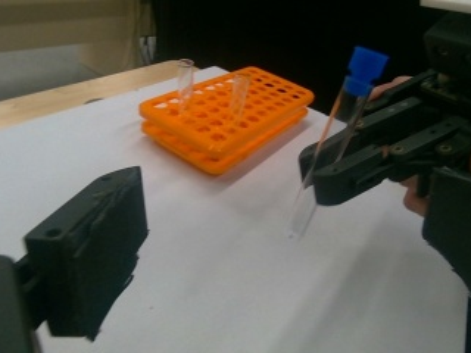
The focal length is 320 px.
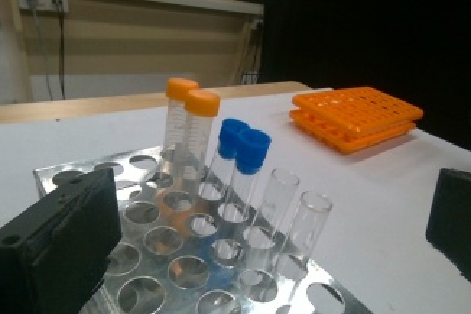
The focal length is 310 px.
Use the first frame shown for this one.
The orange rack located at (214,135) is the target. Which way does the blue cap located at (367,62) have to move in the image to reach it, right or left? left
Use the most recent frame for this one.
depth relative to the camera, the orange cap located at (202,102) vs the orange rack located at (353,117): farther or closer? closer
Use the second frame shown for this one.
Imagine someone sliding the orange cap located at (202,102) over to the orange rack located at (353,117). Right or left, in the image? right
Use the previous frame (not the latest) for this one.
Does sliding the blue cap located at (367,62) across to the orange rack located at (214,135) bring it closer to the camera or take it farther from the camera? farther
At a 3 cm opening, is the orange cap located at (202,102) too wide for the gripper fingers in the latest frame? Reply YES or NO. NO
